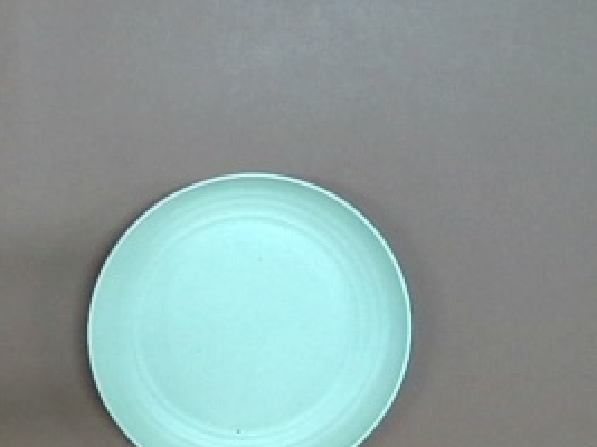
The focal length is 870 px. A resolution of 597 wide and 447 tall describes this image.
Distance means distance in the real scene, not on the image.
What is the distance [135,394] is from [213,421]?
0.061 meters

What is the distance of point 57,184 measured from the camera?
1.942 feet

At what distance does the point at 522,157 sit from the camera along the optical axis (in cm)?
63.1

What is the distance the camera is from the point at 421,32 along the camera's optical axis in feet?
2.010

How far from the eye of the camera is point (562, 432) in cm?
66.1

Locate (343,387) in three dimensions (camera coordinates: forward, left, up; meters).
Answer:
(0.625, -0.031, -0.119)

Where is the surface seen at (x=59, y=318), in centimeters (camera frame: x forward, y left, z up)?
(60.2, 17.1, -6.8)

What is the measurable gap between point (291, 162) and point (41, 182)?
0.569 ft

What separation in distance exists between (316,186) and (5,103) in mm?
218

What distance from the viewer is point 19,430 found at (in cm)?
60.8

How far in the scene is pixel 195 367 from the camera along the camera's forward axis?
0.612 metres

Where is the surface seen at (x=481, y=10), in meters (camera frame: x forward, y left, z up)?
(0.616, -0.118, 0.138)

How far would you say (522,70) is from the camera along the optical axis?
2.049 ft

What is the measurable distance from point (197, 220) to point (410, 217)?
0.487ft

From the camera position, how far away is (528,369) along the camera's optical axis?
0.652 meters

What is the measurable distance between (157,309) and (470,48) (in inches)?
10.84

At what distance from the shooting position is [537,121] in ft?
2.066

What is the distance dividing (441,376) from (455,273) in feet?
0.250
